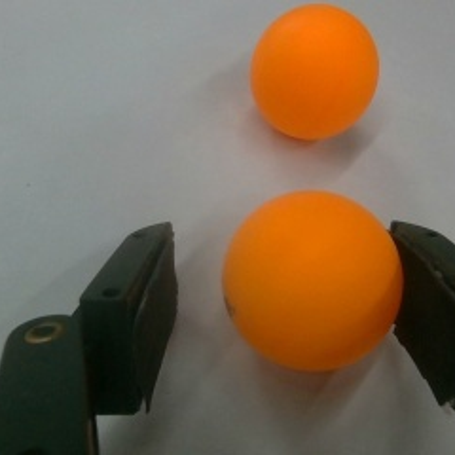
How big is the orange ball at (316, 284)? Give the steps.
Physical span ≈ 3.3 cm
Edges: (249, 217), (376, 344)
Span in pixels = sqrt((376 - 249)^2 + (344 - 217)^2) = 180 px
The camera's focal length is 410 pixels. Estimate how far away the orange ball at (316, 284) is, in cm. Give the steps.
Distance = focal length * physical span / span in pixels = 410 * 3.3 / 180 = 7.5 cm
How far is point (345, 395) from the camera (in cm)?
10.3
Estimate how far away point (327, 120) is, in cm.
12.2
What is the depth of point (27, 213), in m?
0.12
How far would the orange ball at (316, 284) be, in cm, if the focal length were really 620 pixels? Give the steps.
Distance = focal length * physical span / span in pixels = 620 * 3.3 / 180 = 11.4 cm
